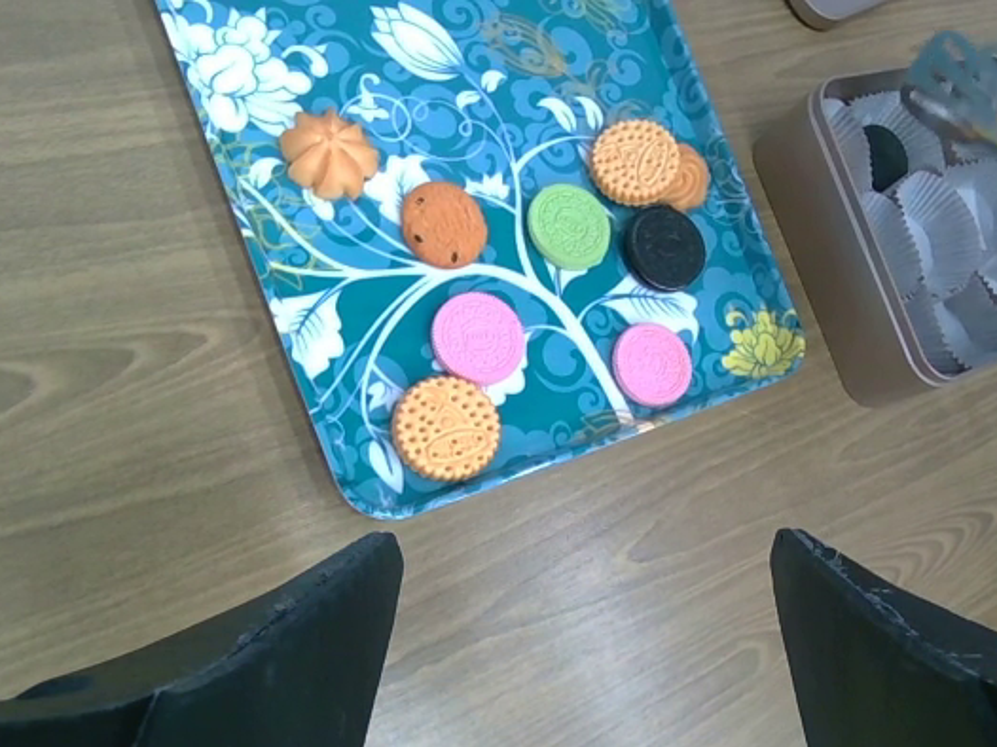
depth of the black cookie at (664, 241) - 40 centimeters
the pink cookie at (478, 340) width across - 4 centimeters
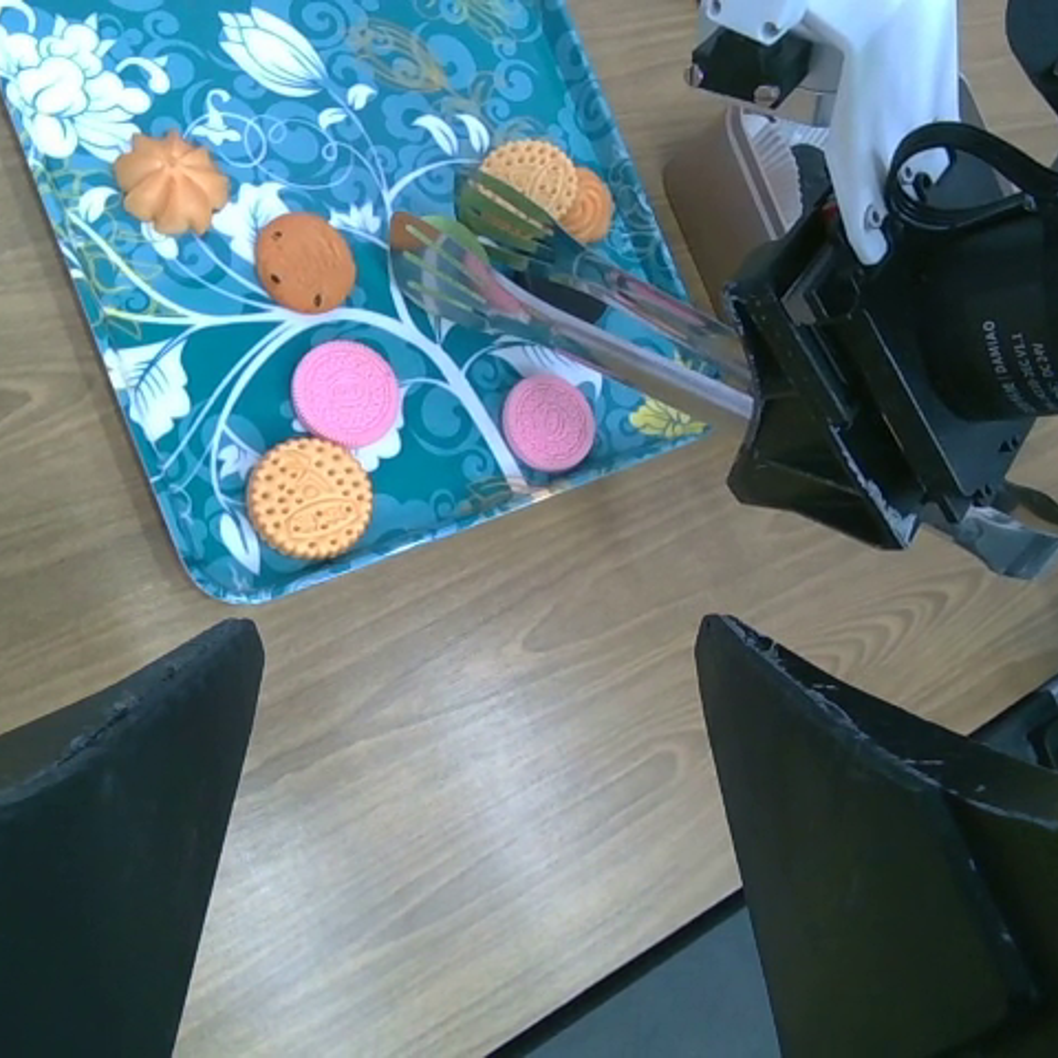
depth of the pink cookie at (342, 384) - 35 centimeters
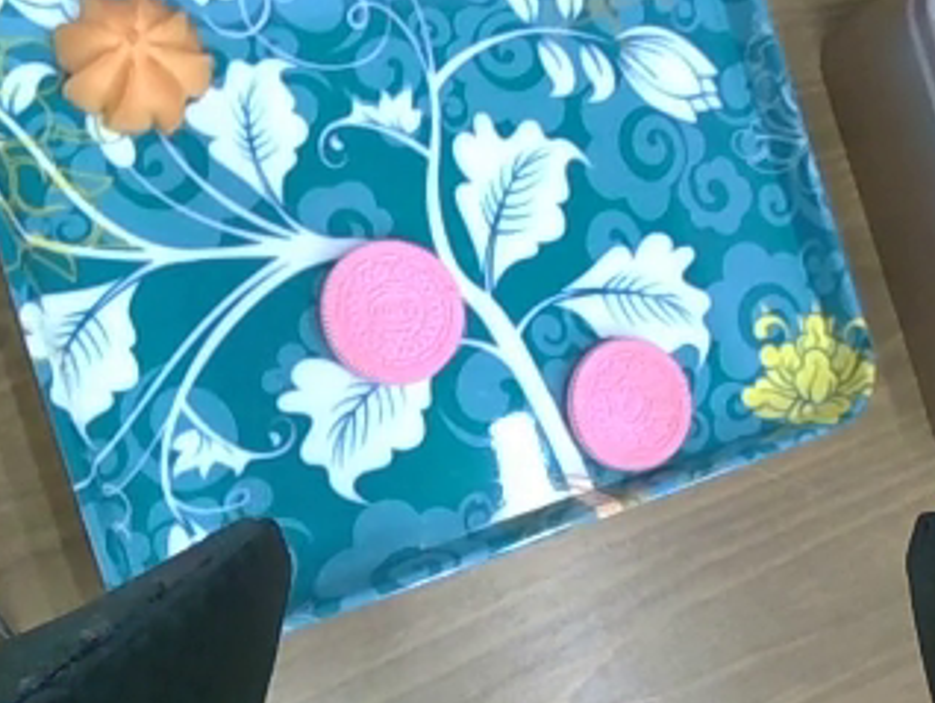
depth of the orange cookie at (136, 63) - 32 centimeters
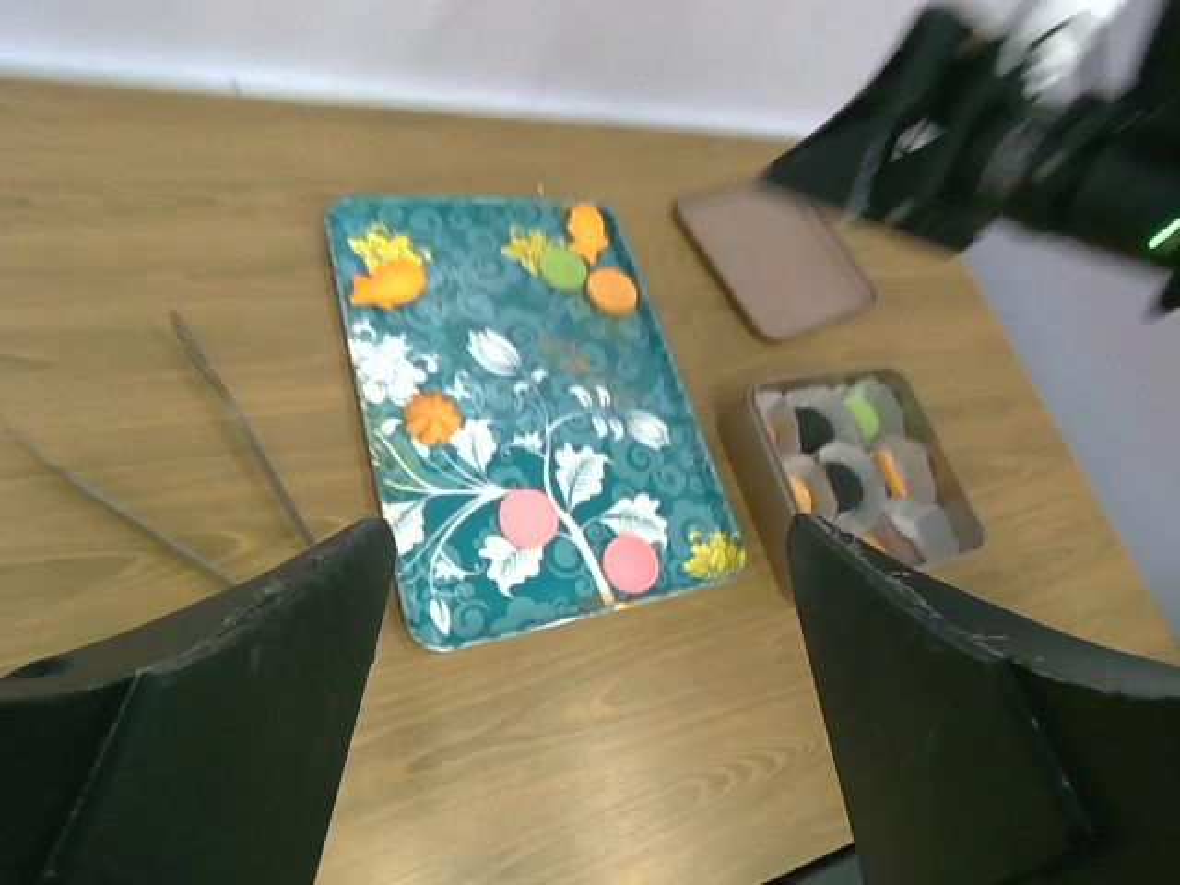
depth of the orange cookie at (613, 294) - 64 centimeters
